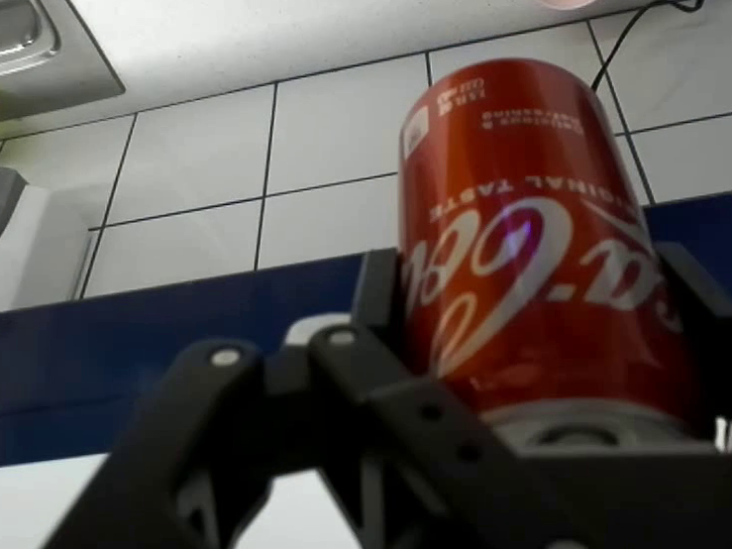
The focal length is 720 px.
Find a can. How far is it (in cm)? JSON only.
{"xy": [543, 326], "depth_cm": 12.4}
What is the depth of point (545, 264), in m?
0.13
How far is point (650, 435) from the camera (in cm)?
11.5
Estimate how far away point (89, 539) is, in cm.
8.0
